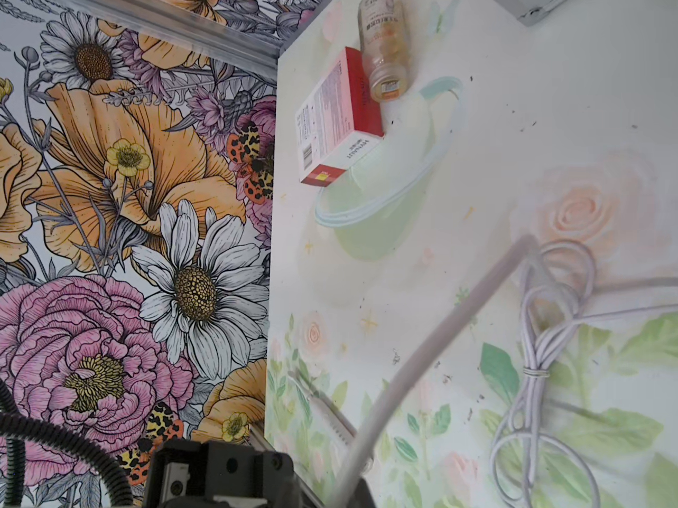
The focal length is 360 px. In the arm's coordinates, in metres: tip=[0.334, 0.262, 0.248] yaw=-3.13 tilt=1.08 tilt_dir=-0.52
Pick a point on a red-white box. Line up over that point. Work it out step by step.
Red-white box: pixel (341, 132)
Spot straight below the gripper: (656, 381)
Offset right in the picture ~ -0.270 m
Offset up in the picture ~ 0.228 m
Picture right, in the arm's axes = (cos(yaw), sin(yaw)) = (cos(-3.13), sin(-3.13)) = (-1.000, -0.012)
Picture up, in the arm's axes = (-sin(yaw), cos(yaw)) = (0.012, -1.000)
Move = offset right * picture right + offset up * picture up = -0.270 * (-1.000, -0.012) + 0.228 * (0.012, -1.000) = (0.273, -0.225) m
Target = tip + move = (0.334, 0.262) + (0.273, -0.225) = (0.607, 0.037) m
Distance to move = sqrt(0.273**2 + (-0.225)**2) = 0.354 m
Lined up before moving (within 0.02 m)? 0.354 >= 0.02, so no
